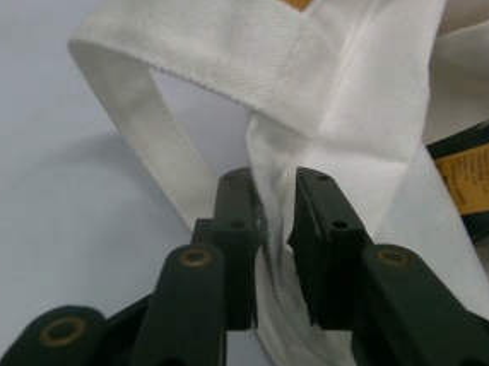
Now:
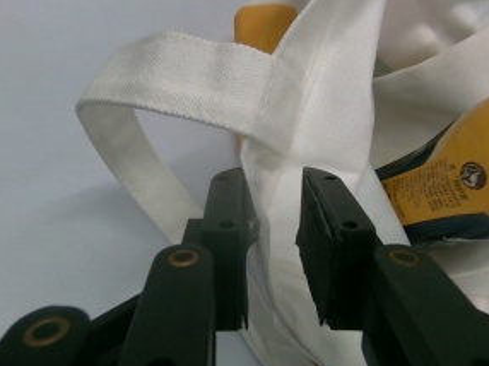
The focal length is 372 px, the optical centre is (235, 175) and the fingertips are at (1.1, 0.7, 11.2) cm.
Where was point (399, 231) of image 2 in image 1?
[455, 222]
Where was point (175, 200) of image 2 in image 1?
[191, 173]
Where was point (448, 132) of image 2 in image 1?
out of view
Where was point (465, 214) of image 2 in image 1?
out of view
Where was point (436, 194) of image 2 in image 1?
out of view
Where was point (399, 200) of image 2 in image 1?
[459, 184]
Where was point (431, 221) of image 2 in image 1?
out of view
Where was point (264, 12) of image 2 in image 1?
out of view
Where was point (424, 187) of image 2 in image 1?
out of view
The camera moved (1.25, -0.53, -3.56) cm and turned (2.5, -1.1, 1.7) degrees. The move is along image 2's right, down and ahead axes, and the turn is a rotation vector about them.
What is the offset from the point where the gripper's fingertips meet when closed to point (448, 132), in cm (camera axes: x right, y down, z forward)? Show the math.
In image 1: out of view, so can't triangulate
Depth by eye ≈ 15.7 cm
Right of the camera = (x - centre x) · depth / focal length = (448 - 235) · 15.7 / 372 = 9.0 cm
Down from the camera = (y - centre y) · depth / focal length = (132 - 175) · 15.7 / 372 = -1.8 cm
Offset = (right, down, depth) - fingertips = (9.0, -1.8, 15.7) - (1.1, 0.7, 11.2) = (7.9, -2.5, 4.5) cm
Would the fingertips close on that exact spot? no
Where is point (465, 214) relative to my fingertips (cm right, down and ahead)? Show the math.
In image 1: out of view, so can't triangulate
Depth by eye ≈ 14.8 cm
Right of the camera ≈ 9.3 cm
Down from the camera ≈ 1.6 cm
Offset = (right, down, depth) - fingertips = (9.3, 1.6, 14.8) - (1.1, 0.7, 11.2) = (8.2, 0.9, 3.6) cm
Would the fingertips close on that exact spot? no
